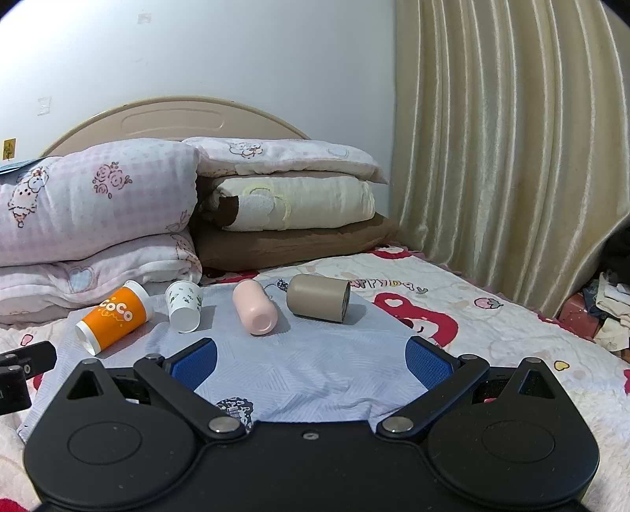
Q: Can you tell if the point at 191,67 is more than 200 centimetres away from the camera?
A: no
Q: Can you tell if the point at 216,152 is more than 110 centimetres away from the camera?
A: no
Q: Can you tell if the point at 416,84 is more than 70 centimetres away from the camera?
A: yes
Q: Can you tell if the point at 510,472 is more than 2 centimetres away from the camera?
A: yes
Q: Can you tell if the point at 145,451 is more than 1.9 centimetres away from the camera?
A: yes
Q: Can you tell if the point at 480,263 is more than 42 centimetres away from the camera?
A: yes
